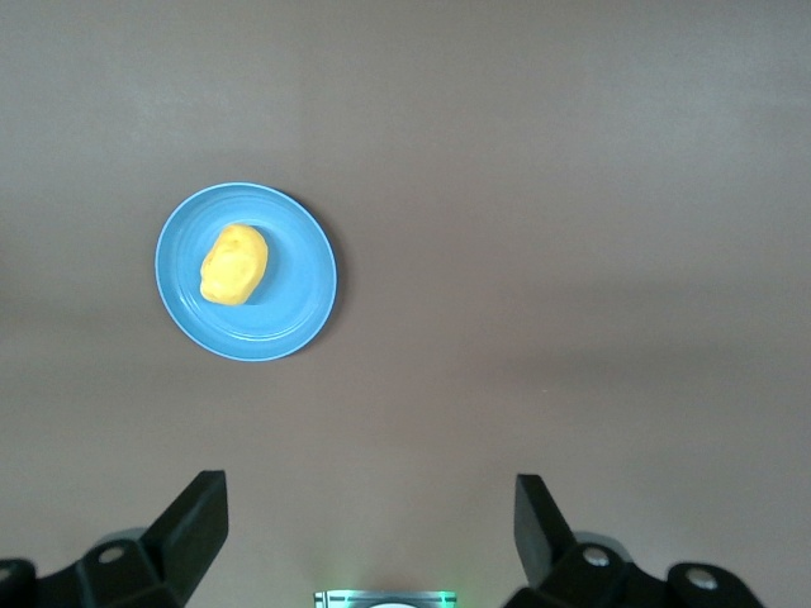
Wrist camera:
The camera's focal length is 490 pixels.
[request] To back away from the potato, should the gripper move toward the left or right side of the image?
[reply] right
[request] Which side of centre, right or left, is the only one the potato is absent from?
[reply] right
